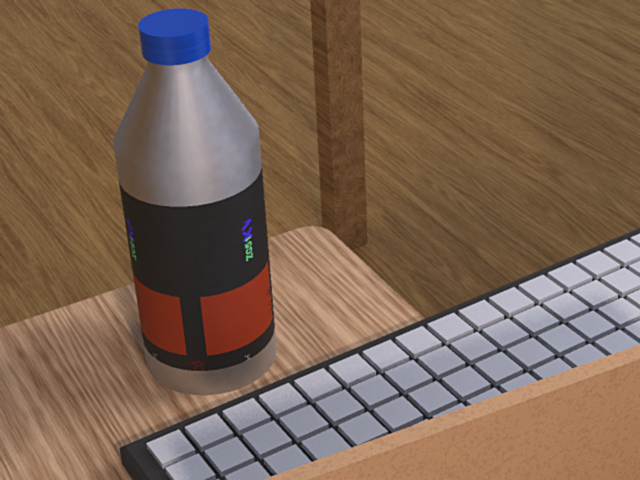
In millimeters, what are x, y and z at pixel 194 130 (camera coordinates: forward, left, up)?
(555, 54, 47)

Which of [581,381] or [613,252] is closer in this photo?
[581,381]

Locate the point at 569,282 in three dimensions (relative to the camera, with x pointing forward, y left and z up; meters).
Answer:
(0.659, -0.127, -0.022)

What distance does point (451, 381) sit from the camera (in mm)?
598

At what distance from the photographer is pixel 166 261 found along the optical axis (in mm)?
583

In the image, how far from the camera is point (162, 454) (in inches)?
22.24

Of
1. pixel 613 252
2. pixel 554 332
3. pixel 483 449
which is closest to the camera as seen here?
pixel 483 449

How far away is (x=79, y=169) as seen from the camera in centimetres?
242.3

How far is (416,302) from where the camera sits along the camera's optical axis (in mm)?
2021

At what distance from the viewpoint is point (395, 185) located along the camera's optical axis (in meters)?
2.32

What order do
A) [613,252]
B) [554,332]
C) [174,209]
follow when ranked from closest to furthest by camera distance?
[174,209] < [554,332] < [613,252]

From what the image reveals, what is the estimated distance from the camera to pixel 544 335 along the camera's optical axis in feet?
2.04

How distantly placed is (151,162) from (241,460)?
0.13m

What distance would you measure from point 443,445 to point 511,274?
5.490 feet

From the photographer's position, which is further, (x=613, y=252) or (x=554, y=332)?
(x=613, y=252)

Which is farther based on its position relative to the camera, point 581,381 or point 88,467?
point 88,467

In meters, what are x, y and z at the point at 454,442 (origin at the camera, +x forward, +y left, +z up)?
(0.422, -0.044, -0.066)

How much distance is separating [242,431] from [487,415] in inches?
7.12

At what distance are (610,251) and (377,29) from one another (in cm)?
226.3

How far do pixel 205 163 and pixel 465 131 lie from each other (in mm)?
1956

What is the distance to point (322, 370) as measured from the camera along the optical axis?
609 mm

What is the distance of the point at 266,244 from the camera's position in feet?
2.00

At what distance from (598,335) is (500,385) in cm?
6.2
